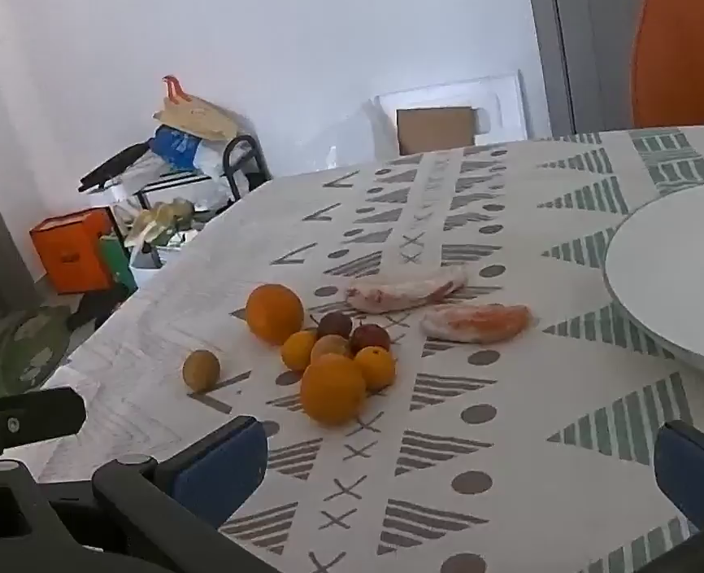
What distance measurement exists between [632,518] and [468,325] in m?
0.16

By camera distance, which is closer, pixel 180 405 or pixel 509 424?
pixel 509 424

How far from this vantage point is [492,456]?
0.28m

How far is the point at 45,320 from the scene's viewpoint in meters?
2.45

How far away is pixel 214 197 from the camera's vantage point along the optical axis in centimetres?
200.4

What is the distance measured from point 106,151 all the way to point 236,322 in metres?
2.15

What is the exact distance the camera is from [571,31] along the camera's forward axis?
1550 mm

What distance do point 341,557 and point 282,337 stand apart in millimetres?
185

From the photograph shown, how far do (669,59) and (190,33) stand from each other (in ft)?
5.58

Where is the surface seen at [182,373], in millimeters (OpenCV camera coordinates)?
(-116, 58, 399)

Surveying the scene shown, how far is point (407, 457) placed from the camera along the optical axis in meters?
0.29

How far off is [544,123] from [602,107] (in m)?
0.19

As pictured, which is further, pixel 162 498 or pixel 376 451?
pixel 376 451

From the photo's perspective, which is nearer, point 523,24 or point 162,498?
point 162,498

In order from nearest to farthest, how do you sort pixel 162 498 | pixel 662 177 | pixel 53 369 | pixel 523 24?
1. pixel 162 498
2. pixel 662 177
3. pixel 523 24
4. pixel 53 369

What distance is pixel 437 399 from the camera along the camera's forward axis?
0.33 meters

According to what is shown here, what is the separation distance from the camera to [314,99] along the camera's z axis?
193.3 centimetres

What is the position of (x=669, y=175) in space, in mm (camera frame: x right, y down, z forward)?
(265, -95, 456)

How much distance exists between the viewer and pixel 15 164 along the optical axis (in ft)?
8.12

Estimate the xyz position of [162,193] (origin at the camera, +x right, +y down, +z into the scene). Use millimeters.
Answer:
(-682, -323, 2074)

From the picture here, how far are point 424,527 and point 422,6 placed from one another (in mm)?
1700

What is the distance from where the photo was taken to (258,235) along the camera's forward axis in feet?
1.96

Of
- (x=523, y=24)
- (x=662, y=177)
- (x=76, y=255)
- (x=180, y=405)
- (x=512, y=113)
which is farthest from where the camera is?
(x=76, y=255)
